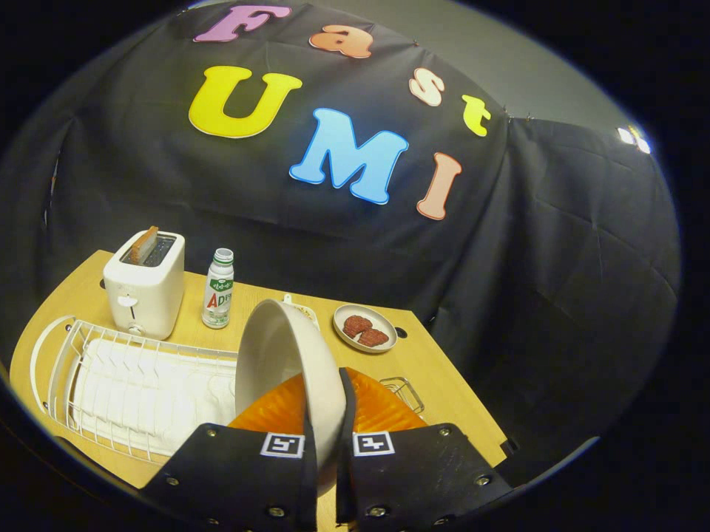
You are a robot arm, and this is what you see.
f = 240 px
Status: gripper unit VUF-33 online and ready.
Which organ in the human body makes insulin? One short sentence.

The pancreas makes insulin.

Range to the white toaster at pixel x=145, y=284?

0.261 m

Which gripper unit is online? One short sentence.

The gripper unit online is VUF-33.

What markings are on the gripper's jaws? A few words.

Black-and-white square markers

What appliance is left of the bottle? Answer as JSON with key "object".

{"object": "toaster"}

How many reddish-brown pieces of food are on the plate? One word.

Two

